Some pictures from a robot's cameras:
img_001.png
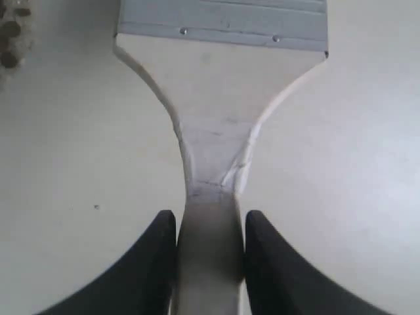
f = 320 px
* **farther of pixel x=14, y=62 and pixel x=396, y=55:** Pixel x=396, y=55
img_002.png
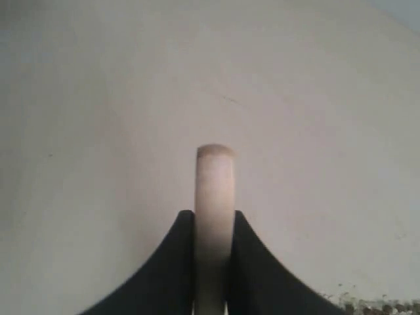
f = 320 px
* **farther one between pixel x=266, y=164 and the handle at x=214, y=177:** Pixel x=266, y=164
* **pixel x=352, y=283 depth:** 12.2 inches
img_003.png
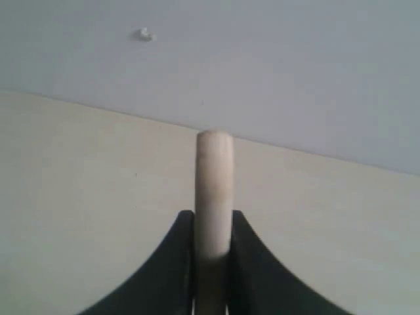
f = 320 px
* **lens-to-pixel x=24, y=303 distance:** 9.9 inches
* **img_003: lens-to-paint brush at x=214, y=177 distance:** 3.4 inches
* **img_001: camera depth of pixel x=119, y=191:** 7.9 inches
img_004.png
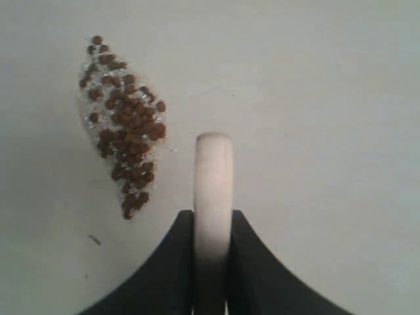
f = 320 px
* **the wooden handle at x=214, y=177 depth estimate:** 3.5 inches
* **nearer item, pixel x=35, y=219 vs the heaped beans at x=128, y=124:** The heaped beans at x=128, y=124
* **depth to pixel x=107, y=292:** 10.5 inches
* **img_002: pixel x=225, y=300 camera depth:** 3.7 inches
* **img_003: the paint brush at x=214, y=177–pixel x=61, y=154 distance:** 14.1 inches
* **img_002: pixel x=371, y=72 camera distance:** 19.3 inches
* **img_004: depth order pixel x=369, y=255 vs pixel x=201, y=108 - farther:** Pixel x=201, y=108
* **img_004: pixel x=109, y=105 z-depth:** 10.0 inches
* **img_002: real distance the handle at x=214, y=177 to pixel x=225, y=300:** 1.5 inches
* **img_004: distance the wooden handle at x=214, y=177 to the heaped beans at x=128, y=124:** 6.6 inches
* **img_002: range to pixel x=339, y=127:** 16.8 inches
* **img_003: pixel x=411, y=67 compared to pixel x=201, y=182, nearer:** Pixel x=201, y=182
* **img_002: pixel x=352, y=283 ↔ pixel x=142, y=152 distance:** 10.7 inches
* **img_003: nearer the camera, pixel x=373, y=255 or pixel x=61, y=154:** Pixel x=373, y=255
